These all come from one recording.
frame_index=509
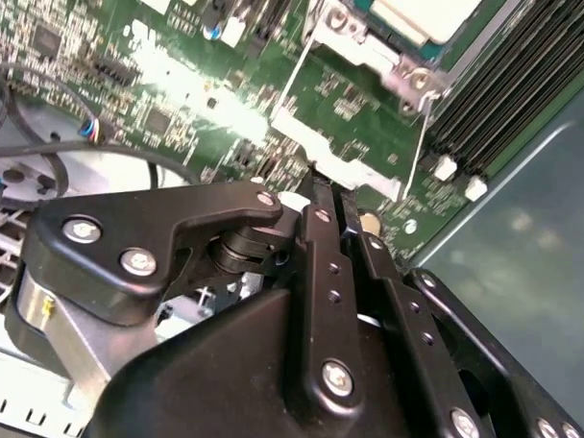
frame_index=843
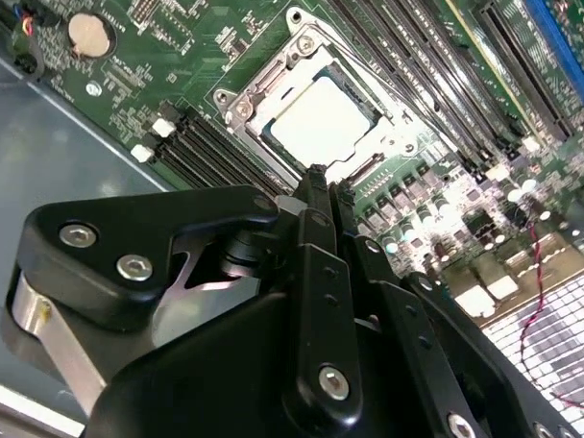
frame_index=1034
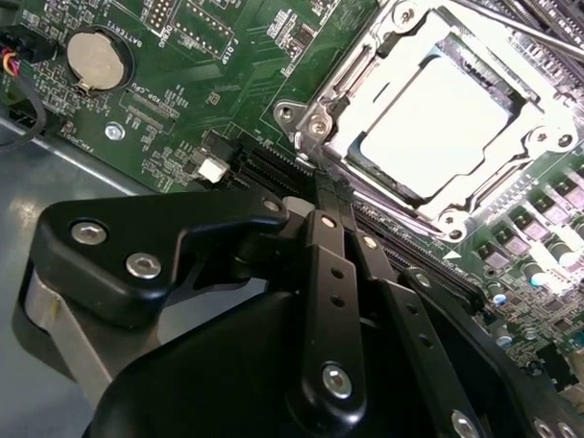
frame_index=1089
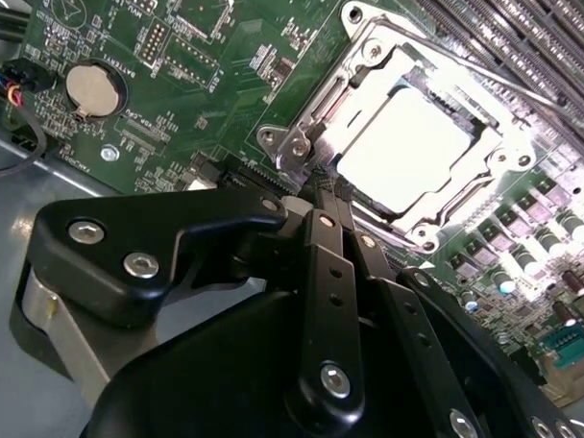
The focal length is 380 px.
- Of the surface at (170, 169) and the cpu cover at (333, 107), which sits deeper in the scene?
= surface at (170, 169)
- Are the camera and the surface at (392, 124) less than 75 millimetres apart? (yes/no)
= No.
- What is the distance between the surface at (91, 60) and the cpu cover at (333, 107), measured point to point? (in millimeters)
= 94
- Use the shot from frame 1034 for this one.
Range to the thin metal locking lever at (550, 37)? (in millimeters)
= 126
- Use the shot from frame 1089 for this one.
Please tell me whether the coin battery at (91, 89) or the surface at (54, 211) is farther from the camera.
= coin battery at (91, 89)
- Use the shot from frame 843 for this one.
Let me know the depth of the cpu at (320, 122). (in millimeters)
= 205
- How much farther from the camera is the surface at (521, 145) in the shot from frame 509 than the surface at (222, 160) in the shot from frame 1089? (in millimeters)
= 35
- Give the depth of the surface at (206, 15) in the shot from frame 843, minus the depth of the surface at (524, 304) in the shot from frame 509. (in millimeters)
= -28
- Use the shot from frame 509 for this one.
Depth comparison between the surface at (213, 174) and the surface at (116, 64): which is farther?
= surface at (213, 174)
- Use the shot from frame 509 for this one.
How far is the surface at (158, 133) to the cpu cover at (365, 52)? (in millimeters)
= 109
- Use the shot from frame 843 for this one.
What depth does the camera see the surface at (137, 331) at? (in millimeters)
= 72
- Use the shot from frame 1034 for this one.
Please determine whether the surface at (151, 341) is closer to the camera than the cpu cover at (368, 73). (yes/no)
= Yes.
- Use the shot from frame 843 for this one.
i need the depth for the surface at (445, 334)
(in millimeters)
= 101
